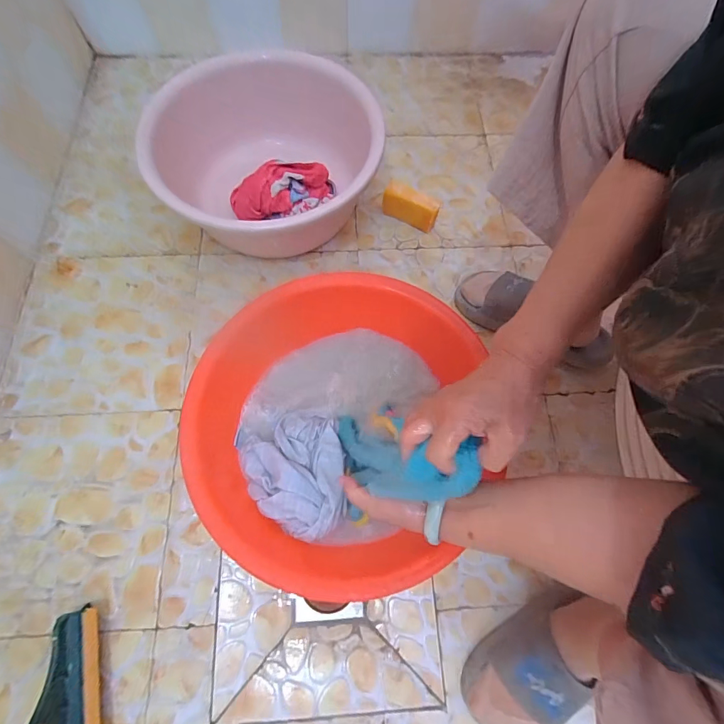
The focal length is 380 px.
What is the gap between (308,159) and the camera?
0.82m

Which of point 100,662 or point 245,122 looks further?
point 245,122

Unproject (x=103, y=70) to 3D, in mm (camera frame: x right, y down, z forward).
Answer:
(-555, -625, 821)

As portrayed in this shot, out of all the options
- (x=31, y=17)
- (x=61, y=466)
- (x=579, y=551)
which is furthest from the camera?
(x=31, y=17)

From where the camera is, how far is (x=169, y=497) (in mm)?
566

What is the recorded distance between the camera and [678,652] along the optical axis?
0.619ft

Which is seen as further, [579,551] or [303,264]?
[303,264]

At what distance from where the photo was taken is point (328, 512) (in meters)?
0.49

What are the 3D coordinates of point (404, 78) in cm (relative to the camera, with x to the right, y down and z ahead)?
(9.9, -66.2, 89.3)

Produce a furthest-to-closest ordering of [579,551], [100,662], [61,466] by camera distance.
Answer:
1. [61,466]
2. [100,662]
3. [579,551]

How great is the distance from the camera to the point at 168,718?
18.93 inches

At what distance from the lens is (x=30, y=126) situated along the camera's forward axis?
2.307 ft

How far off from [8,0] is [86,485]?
32.78 inches

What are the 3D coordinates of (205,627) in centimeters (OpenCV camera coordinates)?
(-21.2, 36.0, 51.8)

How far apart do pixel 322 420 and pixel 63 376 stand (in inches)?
17.04

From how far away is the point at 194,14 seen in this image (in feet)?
2.82

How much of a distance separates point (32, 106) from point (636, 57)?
96.0 centimetres

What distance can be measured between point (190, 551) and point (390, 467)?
0.35m

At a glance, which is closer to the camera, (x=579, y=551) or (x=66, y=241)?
(x=579, y=551)

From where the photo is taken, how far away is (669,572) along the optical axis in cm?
21.6

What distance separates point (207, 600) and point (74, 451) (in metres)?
0.30

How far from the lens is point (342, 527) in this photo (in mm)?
516

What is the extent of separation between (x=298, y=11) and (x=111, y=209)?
691 mm
